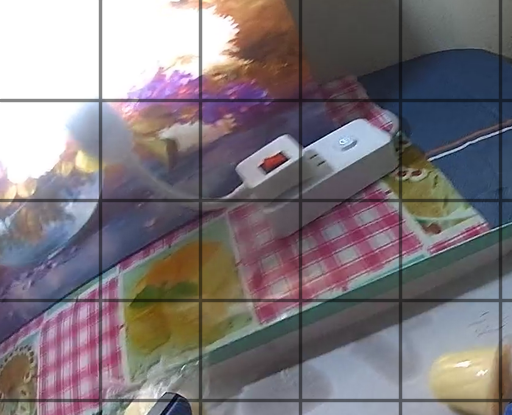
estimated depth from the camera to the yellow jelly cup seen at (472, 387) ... 133 mm.
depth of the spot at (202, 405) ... 199 mm.
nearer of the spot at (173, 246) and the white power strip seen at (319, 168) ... The white power strip seen at (319, 168).
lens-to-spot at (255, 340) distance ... 211 mm.
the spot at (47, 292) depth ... 361 mm.
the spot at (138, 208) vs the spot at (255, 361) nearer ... The spot at (255, 361).
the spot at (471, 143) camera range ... 282 mm.
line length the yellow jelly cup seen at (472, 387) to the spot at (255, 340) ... 126 mm.
